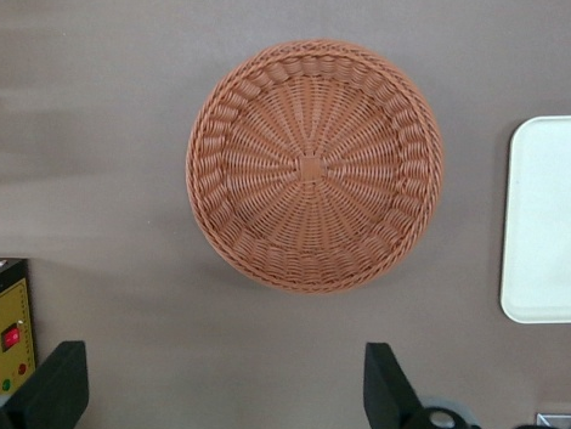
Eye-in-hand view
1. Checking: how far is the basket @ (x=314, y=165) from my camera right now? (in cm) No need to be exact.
58 centimetres
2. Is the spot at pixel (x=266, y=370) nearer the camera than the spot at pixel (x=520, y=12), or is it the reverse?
the spot at pixel (x=520, y=12)
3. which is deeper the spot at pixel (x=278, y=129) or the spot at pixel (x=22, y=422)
the spot at pixel (x=278, y=129)
